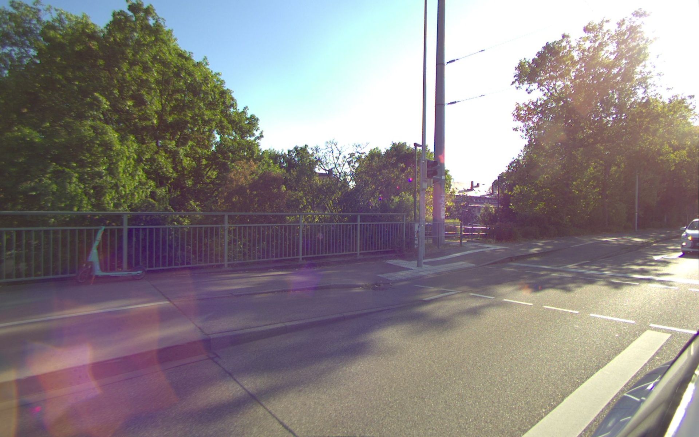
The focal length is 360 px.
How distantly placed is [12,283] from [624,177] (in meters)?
46.4

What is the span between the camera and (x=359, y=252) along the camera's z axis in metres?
11.3

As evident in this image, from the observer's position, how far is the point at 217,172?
594 inches

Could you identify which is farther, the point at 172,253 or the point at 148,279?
the point at 172,253

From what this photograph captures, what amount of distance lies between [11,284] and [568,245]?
18674 mm

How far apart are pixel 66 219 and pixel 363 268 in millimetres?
6897

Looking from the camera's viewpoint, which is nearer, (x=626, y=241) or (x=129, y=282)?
(x=129, y=282)

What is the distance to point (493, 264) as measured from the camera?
36.8ft

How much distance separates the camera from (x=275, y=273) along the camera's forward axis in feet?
27.7

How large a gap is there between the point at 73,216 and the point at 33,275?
139cm

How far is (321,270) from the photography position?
9.37m

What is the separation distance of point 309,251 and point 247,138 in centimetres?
818

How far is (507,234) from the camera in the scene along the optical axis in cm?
1812

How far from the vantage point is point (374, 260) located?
36.8 ft

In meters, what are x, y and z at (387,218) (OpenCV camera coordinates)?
(1.52, 0.15, 12.88)

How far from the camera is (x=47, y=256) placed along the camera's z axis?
22.9 ft

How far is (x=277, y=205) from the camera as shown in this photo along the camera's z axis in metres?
11.0

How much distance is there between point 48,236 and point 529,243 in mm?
16970

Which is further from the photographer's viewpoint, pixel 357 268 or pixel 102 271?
pixel 357 268

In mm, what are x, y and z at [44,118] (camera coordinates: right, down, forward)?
(-11870, -3637, 14276)

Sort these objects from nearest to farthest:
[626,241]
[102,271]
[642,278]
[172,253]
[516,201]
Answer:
1. [102,271]
2. [172,253]
3. [642,278]
4. [626,241]
5. [516,201]

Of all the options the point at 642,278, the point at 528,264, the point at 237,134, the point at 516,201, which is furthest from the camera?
the point at 516,201

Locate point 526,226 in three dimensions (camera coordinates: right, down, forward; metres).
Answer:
(10.38, 0.67, 20.59)
